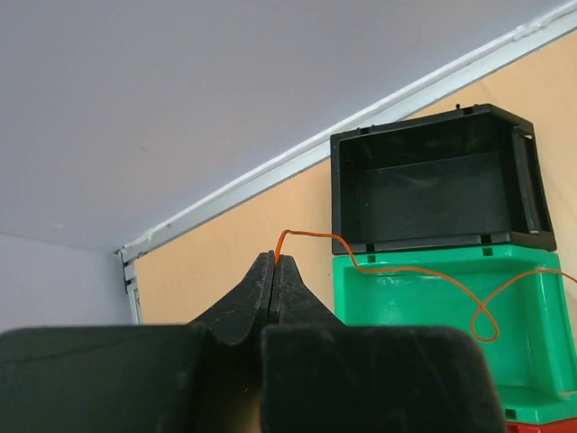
[request] I need to know: is point x=512, y=171 over 180 millimeters from the camera?
[reply] yes
[request] Point x=207, y=130 is how far from the camera? A rough figure will do. Answer in a sentence.
[reply] Point x=207, y=130 sits 377 millimeters from the camera.
[request] Out of point x=273, y=316 and point x=355, y=45, which is closer in? Answer in a sentence.
[reply] Of the two, point x=273, y=316 and point x=355, y=45, the one nearest the camera is point x=273, y=316.
[request] What's the z-distance of point x=229, y=21 from the camera? A rough figure will do. Answer in a sentence.
[reply] Point x=229, y=21 sits 270 millimeters from the camera.
[request] What depth does the camera see point x=503, y=118 at? A rough figure will do. Answer in a sentence.
[reply] Measured from the camera, point x=503, y=118 is 300 millimeters away.
[request] Judging from the image, how far is point x=207, y=130 from point x=512, y=171? A rough figure will do. Answer in a sentence.
[reply] Measured point to point, point x=207, y=130 and point x=512, y=171 are 299 millimeters apart.
